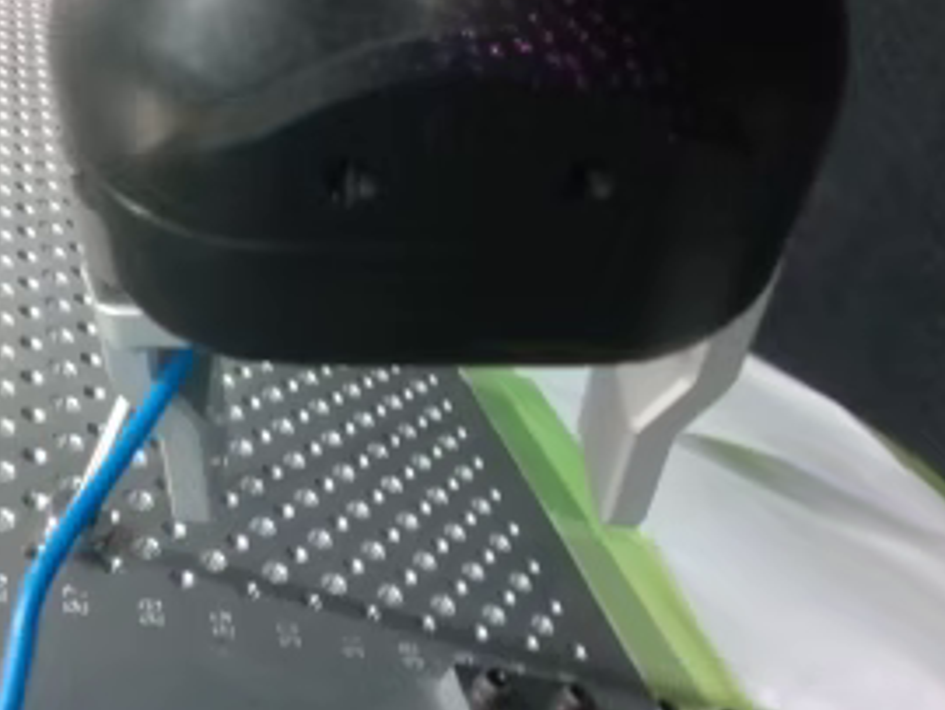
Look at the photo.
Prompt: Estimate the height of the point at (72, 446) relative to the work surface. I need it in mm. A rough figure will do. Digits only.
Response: 0

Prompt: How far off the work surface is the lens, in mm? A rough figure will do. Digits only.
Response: 183

